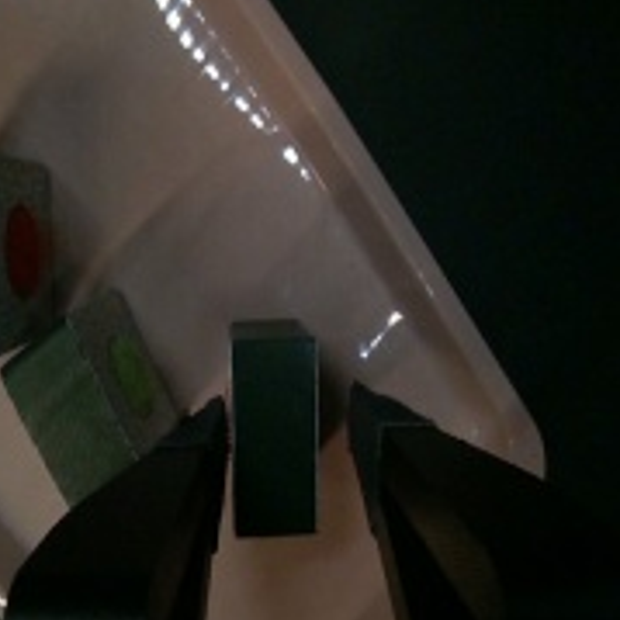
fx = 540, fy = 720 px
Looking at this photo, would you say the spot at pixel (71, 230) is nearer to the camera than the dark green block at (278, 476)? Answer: No.
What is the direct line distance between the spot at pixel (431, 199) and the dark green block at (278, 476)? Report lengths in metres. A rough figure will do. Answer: 0.08 m.
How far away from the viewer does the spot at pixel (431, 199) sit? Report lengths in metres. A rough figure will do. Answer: 0.17 m.
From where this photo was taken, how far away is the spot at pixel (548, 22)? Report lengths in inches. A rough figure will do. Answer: 7 in.
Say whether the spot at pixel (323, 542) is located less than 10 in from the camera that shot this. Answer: Yes.
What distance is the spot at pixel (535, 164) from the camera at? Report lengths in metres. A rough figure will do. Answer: 0.17 m.
